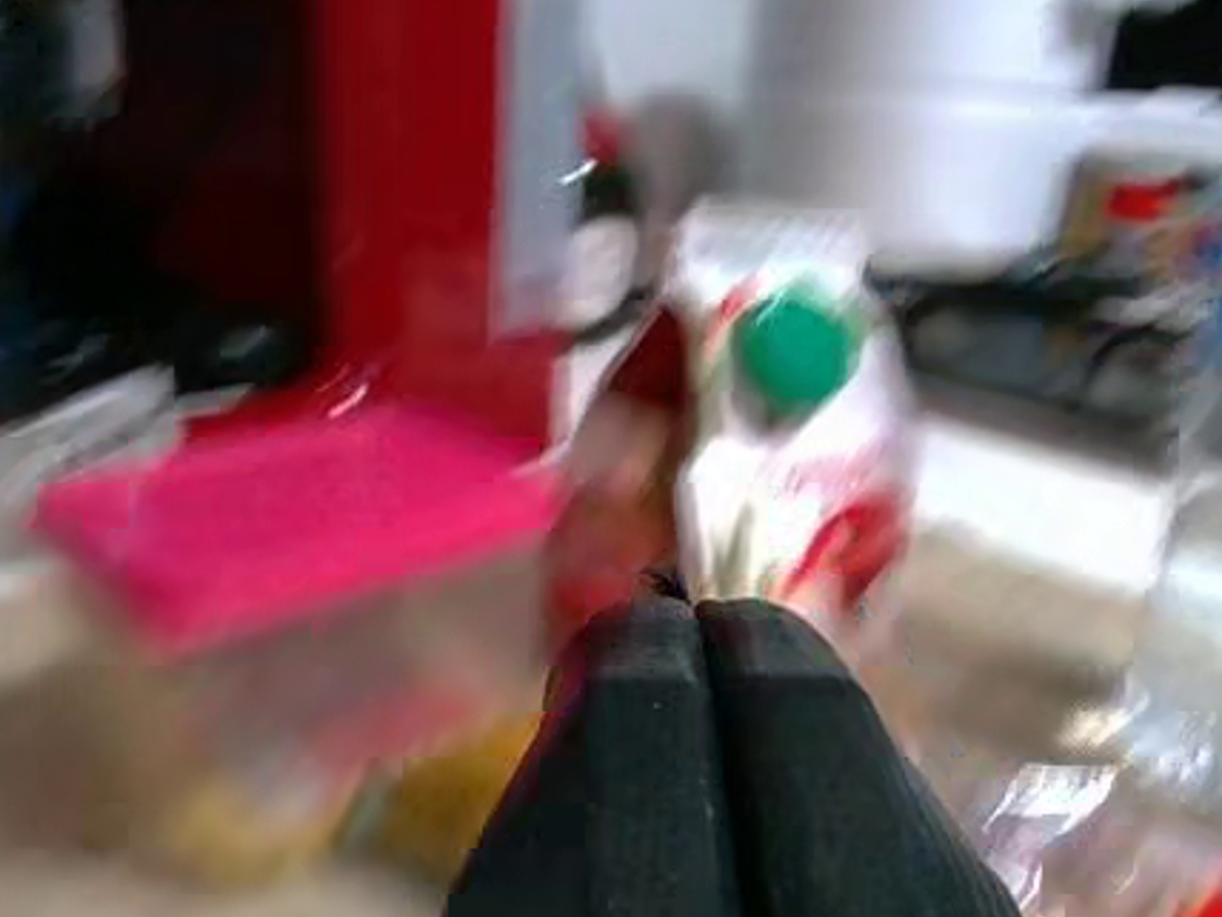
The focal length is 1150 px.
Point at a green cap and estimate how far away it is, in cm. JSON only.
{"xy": [792, 341], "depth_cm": 25.0}
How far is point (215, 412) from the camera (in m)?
0.33
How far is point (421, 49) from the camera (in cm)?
34.1
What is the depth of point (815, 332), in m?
0.25
